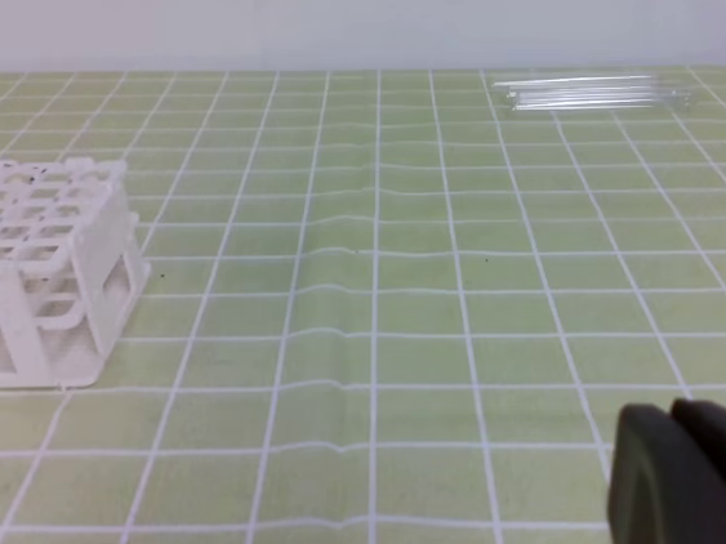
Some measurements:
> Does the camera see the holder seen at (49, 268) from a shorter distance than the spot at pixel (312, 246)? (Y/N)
Y
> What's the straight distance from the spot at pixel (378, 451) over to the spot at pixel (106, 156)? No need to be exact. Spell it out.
thirty-seven centimetres
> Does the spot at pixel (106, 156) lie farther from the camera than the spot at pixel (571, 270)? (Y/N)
Y
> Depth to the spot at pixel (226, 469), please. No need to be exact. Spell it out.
thirty-two centimetres
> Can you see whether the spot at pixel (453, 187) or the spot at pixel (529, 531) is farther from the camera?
the spot at pixel (453, 187)
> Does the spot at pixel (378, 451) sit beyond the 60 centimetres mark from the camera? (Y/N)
N
